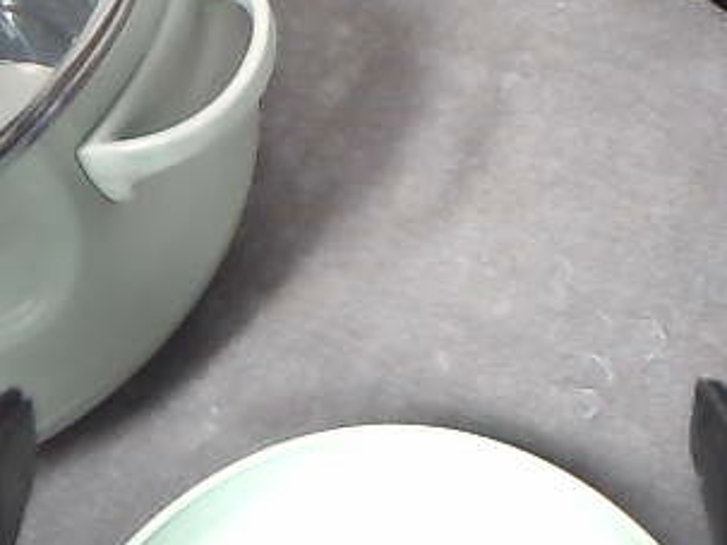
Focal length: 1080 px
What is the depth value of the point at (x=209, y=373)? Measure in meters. approximately 0.376m
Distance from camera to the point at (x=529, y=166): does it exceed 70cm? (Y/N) N
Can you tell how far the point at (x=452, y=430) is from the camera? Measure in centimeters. approximately 35.5cm
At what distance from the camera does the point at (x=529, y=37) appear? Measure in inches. approximately 16.7in
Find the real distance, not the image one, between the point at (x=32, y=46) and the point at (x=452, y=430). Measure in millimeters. approximately 217mm
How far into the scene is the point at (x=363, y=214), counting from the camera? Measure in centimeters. approximately 39.7cm
